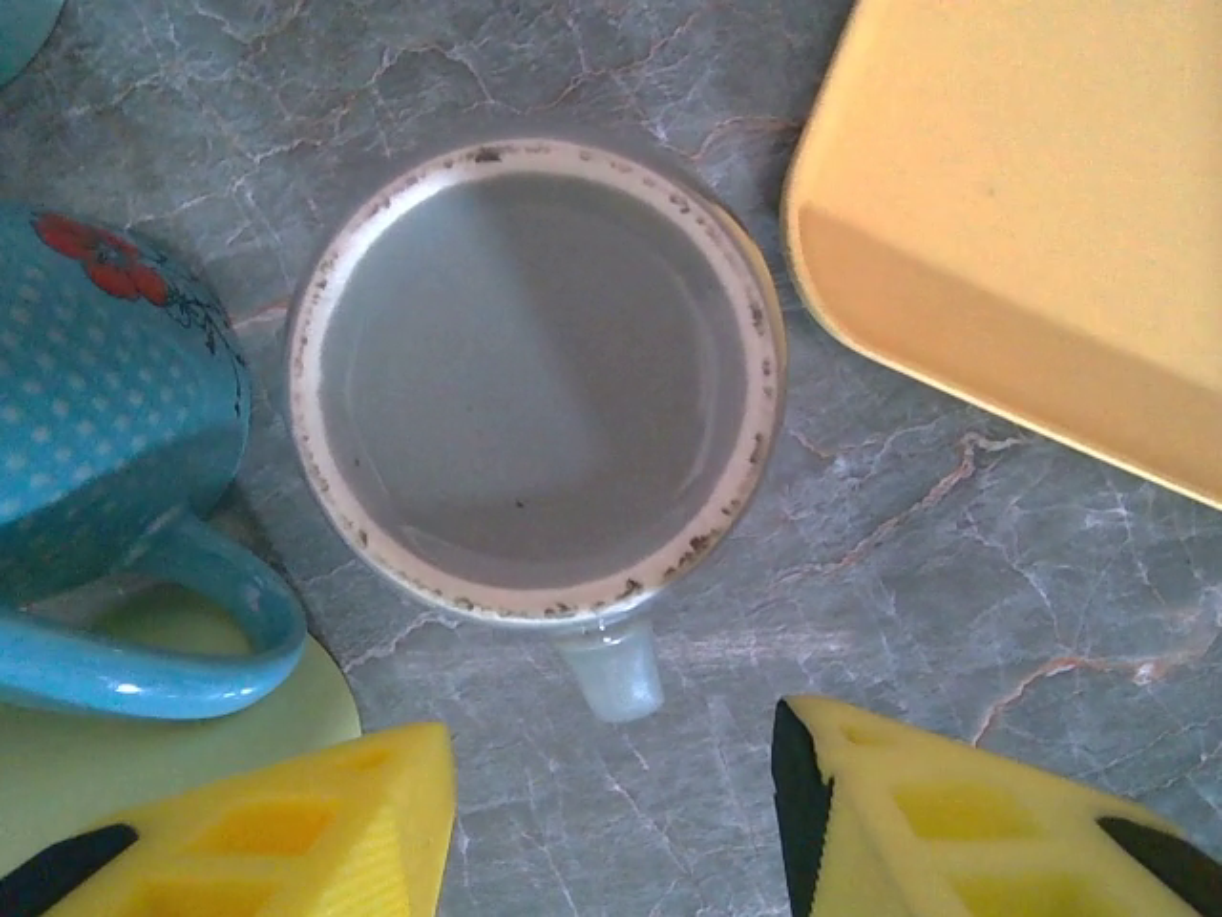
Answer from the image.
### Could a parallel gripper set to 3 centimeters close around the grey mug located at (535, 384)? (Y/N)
N.

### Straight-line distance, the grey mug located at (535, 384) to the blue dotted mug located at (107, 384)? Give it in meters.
0.091 meters.

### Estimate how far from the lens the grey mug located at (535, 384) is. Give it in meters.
0.080 meters.

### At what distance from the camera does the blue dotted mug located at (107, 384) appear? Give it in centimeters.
12.8 centimeters.

